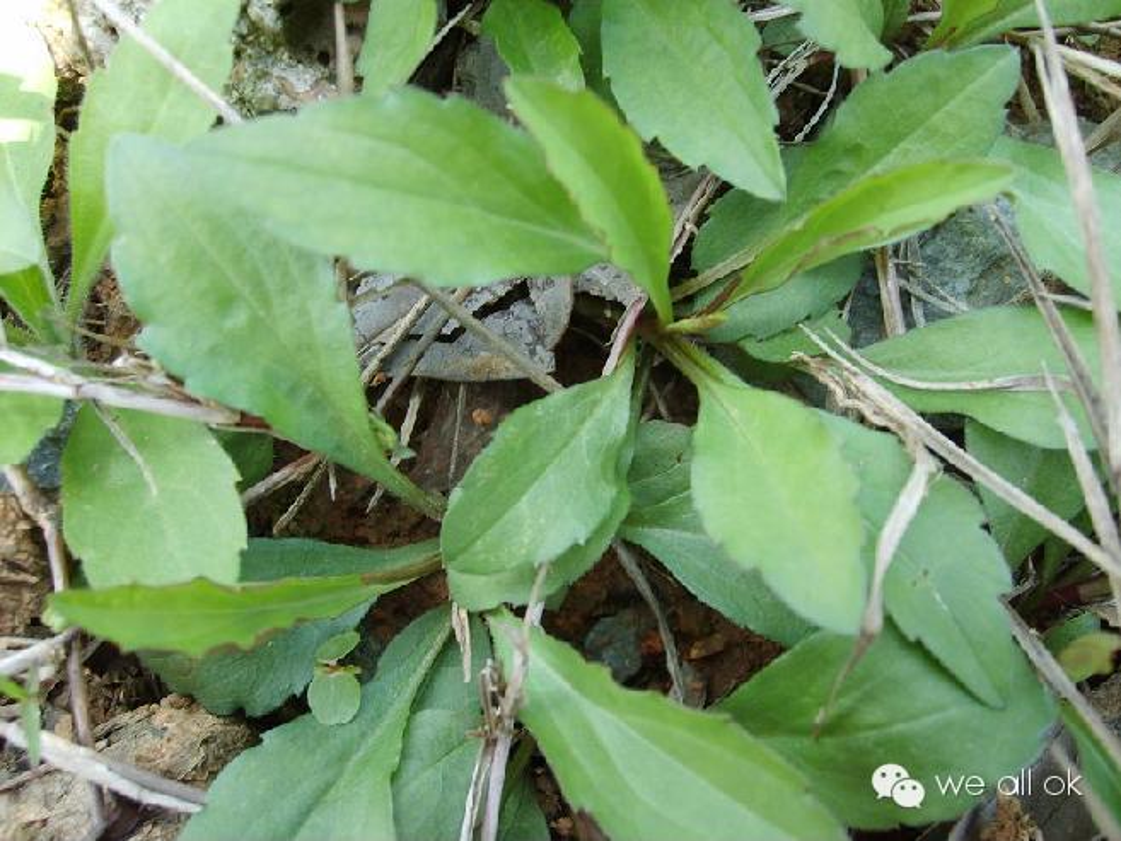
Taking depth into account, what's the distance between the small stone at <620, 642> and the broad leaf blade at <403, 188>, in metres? 0.085
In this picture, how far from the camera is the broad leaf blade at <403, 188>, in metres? 0.204
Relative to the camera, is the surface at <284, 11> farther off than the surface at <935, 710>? Yep.
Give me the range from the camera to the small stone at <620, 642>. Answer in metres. 0.250
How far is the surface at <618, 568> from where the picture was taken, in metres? 0.251
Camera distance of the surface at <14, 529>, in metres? 0.232
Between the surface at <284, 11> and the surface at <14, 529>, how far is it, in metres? 0.091
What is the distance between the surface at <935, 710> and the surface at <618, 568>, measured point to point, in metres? 0.060
